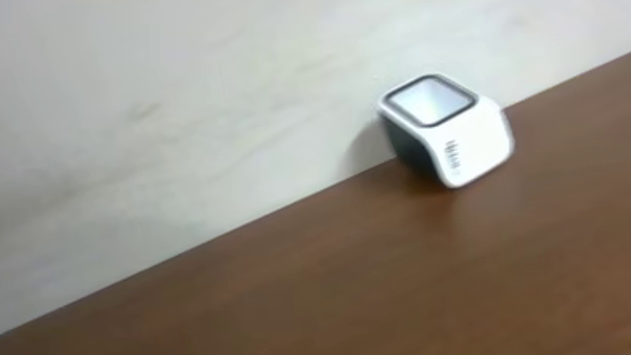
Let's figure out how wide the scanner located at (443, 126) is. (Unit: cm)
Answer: 12.5
